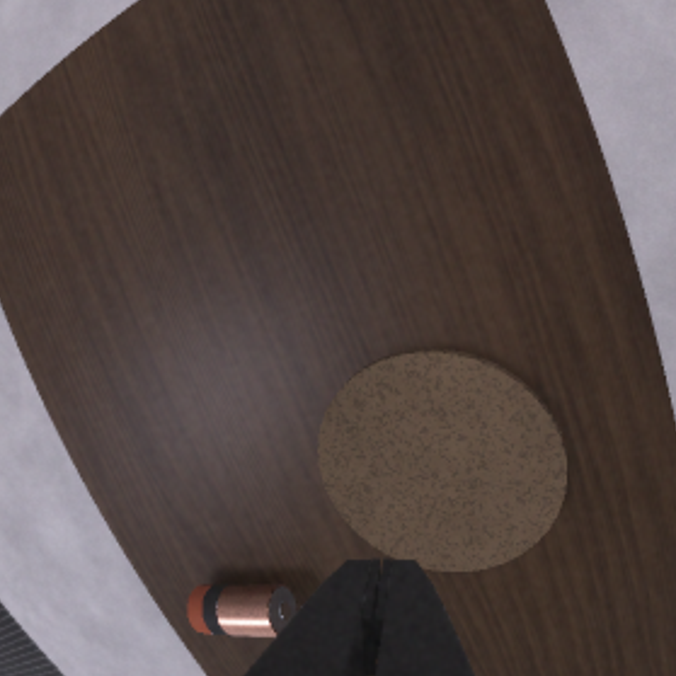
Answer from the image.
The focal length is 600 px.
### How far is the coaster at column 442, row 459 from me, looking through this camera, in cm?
21.5 centimeters

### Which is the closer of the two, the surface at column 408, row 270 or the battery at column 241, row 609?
the surface at column 408, row 270

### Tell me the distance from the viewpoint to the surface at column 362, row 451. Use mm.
227 millimeters

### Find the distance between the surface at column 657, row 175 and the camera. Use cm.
16.3 centimeters

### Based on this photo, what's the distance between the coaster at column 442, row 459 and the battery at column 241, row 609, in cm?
12.4 centimeters

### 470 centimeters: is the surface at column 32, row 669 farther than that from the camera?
no

